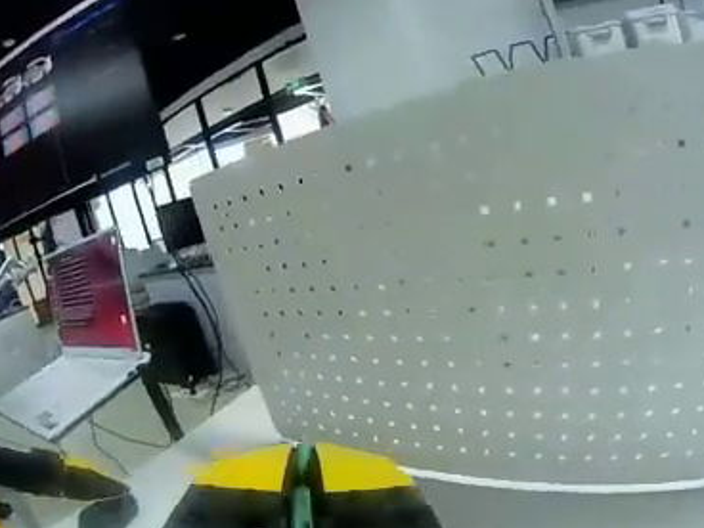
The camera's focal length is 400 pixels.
Let me know the depth of the laptop @ (71, 360). Answer in centimeters. A rough figure will do. Answer: About 72 cm
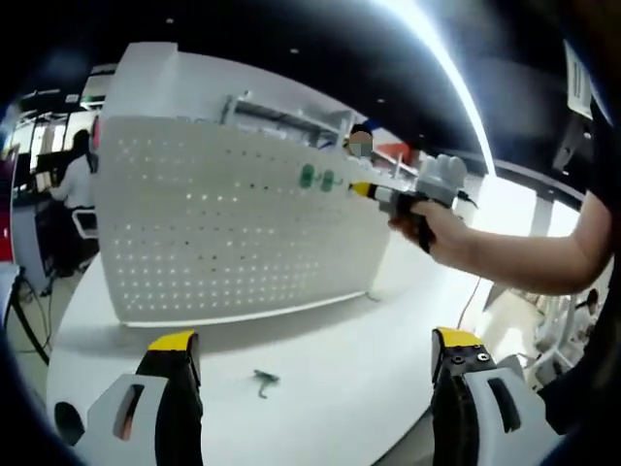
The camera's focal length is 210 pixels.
Let me know the depth of the white table @ (340, 360). Answer in centimeters. A rough figure will do. Answer: About 35 cm
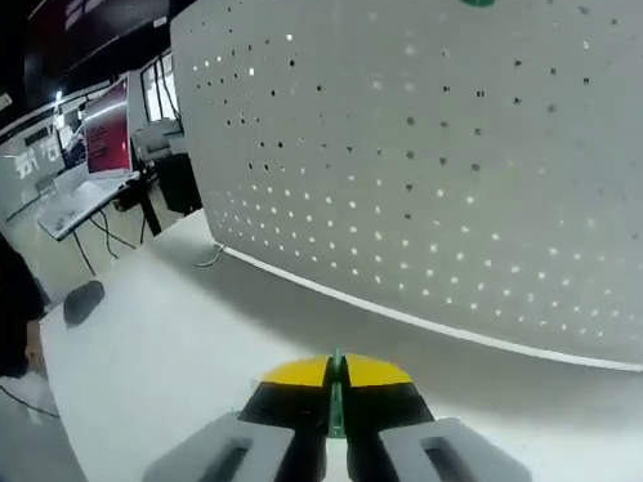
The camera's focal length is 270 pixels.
Let me know the depth of the point at (209, 410). Answer in centimeters. A rough figure will do. Answer: About 21 cm
